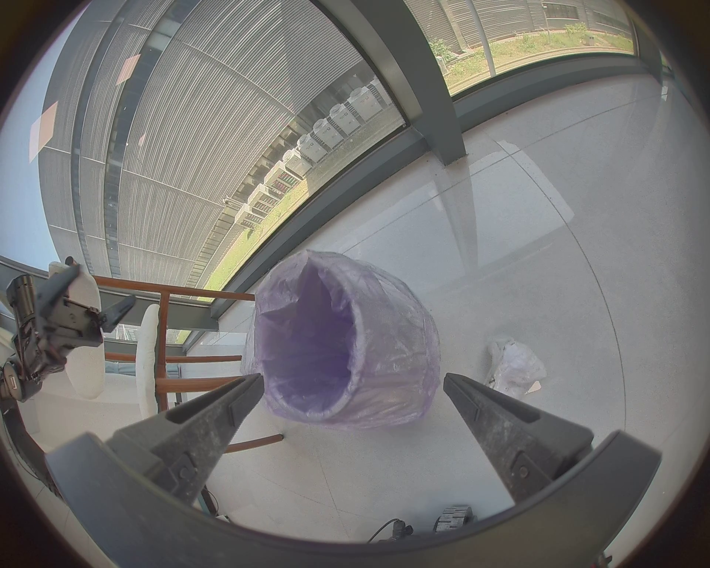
Please tell me whether point (495, 327) or point (425, 210) is farther from the camera.
1. point (495, 327) 2. point (425, 210)
2
Quick one: depth of point (490, 307)?
1. 8.2 cm 2. 15.7 cm 3. 30.2 cm
3
Identify whichever of point (369, 231) and point (254, 274) lies farther from the camera.
1. point (369, 231) 2. point (254, 274)
2
